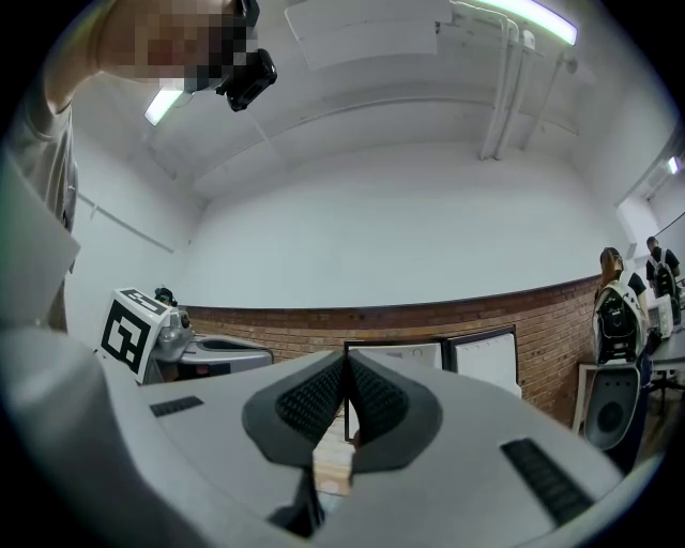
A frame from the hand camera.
Q1. The point at (219, 197) or the point at (381, 286), which one's closer?
Options: the point at (381, 286) | the point at (219, 197)
A1. the point at (381, 286)

Q2. How far is the point at (370, 378) from where the picture was taken?
Options: 7.7cm | 2.2cm | 5.1cm | 3.4cm
A2. 7.7cm

Q3. In terms of distance from the camera, does the point at (376, 204) exceed the point at (408, 315)?
Options: Yes | No
A3. Yes

Q4. Estimate the distance between the camera and the point at (349, 300).
Options: 188.6cm | 99.5cm | 357.5cm
A4. 99.5cm

Q5. How far into the scene is the point at (391, 211), counting from the camera?
Options: 201.0cm | 111.6cm
A5. 111.6cm

